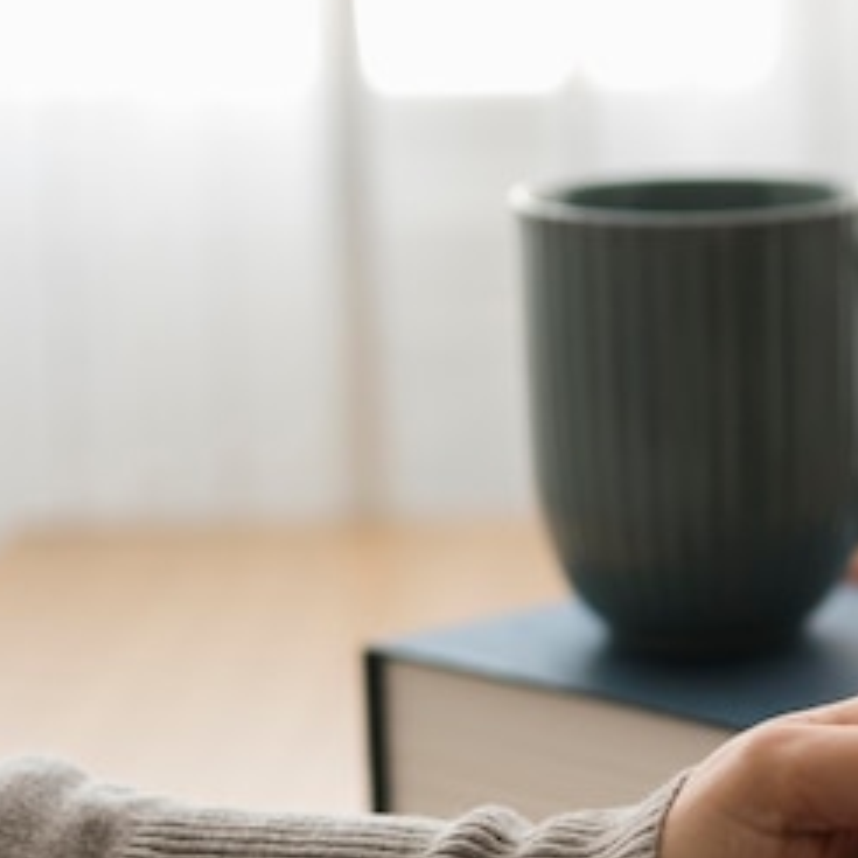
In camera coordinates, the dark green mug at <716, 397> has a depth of 3.6 feet.
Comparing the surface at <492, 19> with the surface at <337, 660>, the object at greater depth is the surface at <492, 19>.
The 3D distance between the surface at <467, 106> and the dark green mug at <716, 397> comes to 1.6 feet.
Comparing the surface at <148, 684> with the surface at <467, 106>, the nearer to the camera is the surface at <148, 684>.
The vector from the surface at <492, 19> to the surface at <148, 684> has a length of 1.2 feet.
